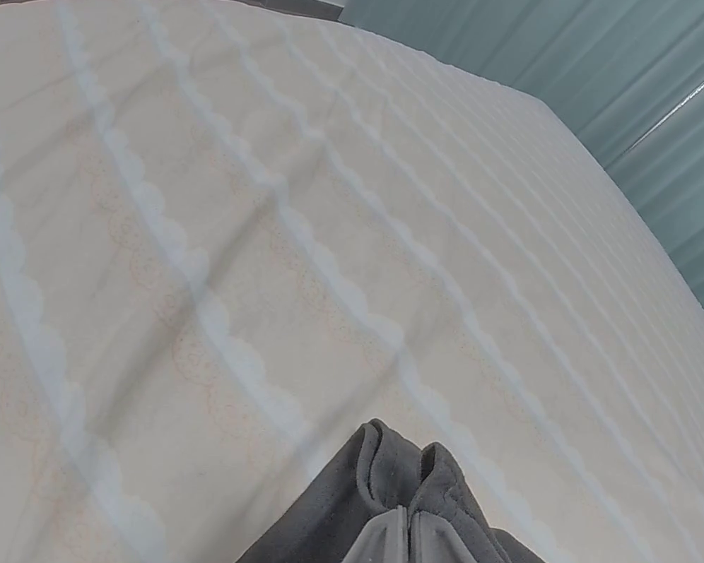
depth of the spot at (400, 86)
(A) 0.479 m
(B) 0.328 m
A
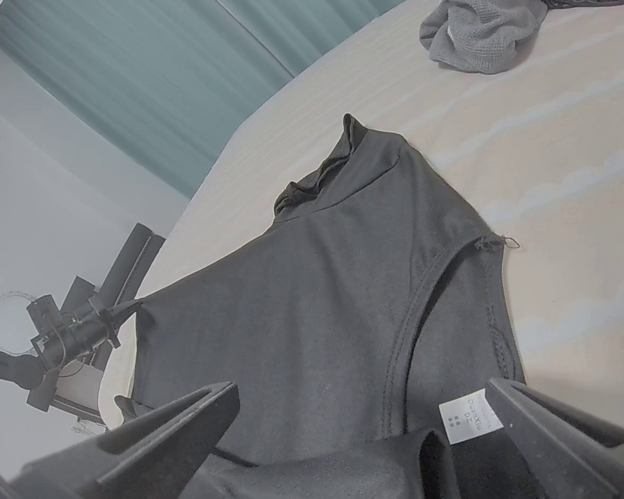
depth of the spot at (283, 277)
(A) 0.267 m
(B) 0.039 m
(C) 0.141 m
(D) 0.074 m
A
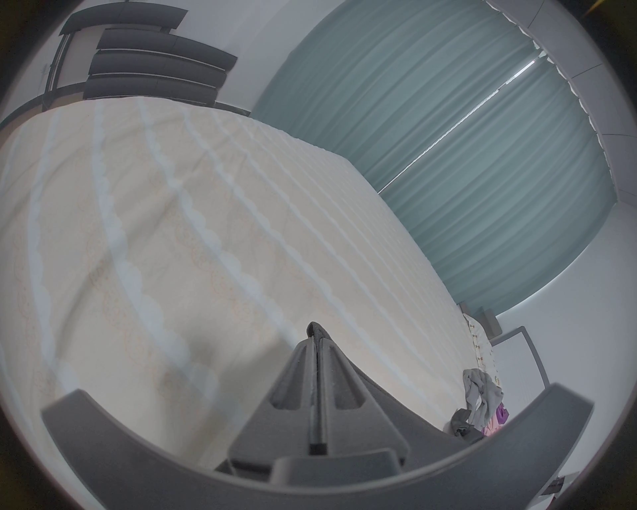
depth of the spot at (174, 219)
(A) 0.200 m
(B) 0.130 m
B
